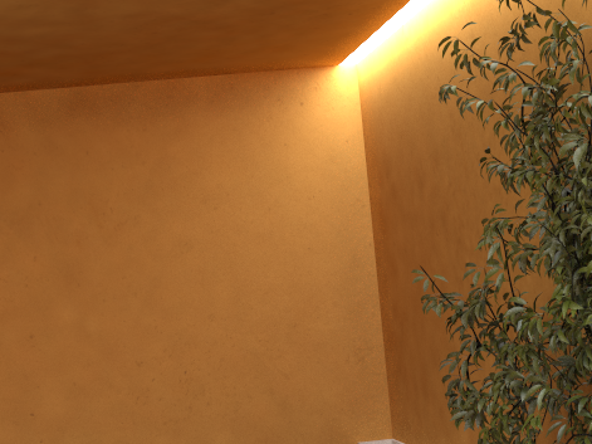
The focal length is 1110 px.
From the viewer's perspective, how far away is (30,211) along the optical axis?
7.38 m

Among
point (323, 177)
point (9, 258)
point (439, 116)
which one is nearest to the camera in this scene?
point (439, 116)

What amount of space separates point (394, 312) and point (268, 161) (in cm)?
134

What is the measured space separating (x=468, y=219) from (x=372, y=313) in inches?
75.5

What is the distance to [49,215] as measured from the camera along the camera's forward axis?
7.40m

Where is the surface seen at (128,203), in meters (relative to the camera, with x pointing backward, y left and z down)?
(-7.52, 1.13, -0.13)

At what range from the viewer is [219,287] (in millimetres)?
7598

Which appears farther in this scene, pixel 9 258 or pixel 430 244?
pixel 9 258

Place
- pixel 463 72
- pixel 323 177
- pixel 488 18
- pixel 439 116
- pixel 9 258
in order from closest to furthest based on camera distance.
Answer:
pixel 488 18 → pixel 463 72 → pixel 439 116 → pixel 9 258 → pixel 323 177

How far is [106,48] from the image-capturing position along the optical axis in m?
6.48

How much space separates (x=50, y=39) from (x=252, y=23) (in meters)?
1.12

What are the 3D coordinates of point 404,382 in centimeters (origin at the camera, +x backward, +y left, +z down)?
(-740, -70, 106)

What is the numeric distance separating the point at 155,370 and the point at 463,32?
3086 millimetres

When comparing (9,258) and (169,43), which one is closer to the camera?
(169,43)

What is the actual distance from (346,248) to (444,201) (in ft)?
5.01

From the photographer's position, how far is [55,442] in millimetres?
7302

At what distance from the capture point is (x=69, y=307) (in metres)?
7.39

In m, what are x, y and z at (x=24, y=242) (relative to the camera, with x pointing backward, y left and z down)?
(-7.36, 1.82, 0.13)

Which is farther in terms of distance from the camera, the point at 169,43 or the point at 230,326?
the point at 230,326

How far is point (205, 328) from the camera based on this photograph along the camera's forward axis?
756cm

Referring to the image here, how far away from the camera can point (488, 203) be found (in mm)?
5738

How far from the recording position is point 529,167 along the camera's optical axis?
485 cm

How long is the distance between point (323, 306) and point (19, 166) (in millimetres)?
2283
